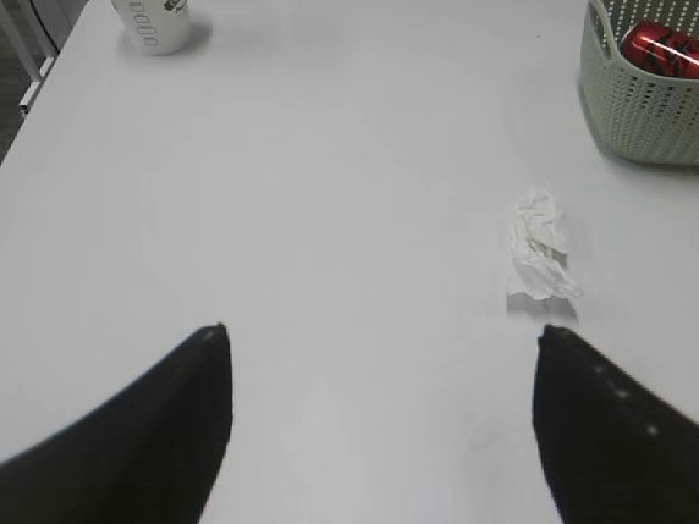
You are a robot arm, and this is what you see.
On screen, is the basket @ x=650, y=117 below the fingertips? No.
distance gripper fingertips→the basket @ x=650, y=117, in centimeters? 41.3 centimeters.
